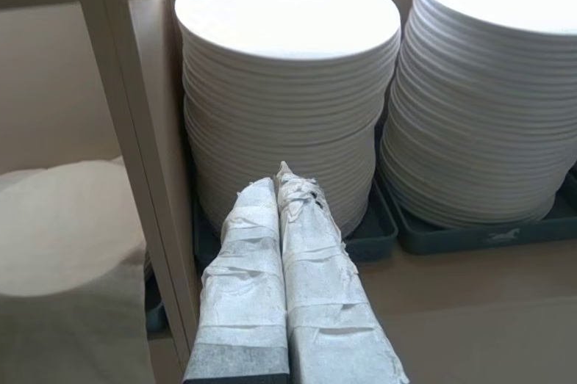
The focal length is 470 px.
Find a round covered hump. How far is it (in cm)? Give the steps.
Location: (315, 20)
Edges: (188, 31), (397, 13)
Apparent span = sqrt((397 - 188)^2 + (31 - 13)^2) = 210 px
Physical span: about 21.6 cm
Depth = focal length * physical span / apparent span = 470 * 21.6 / 210 = 48.3 cm
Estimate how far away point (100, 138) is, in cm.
75.6
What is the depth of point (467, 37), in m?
0.474
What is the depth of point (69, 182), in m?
0.656
